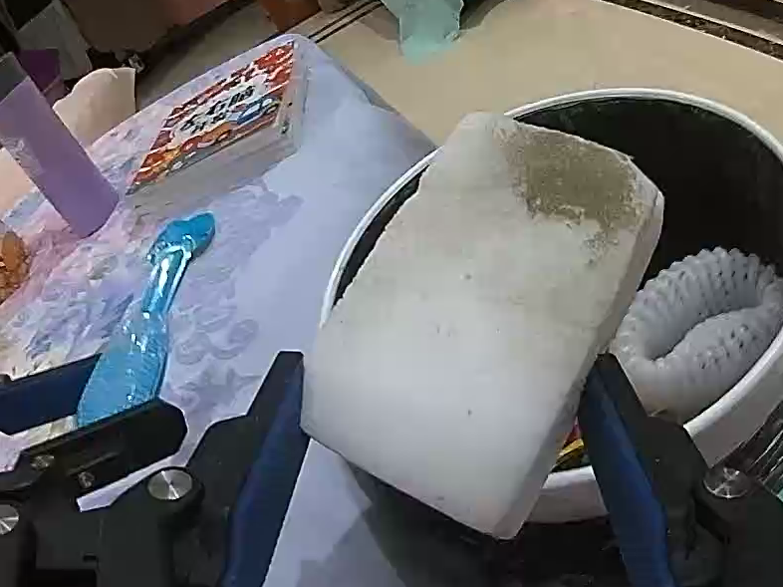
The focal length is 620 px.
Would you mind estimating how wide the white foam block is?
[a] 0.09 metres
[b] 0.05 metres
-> [b] 0.05 metres
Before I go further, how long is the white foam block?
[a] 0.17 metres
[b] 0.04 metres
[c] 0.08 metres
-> [c] 0.08 metres
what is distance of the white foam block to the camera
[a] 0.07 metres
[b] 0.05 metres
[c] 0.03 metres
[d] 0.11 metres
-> [d] 0.11 metres
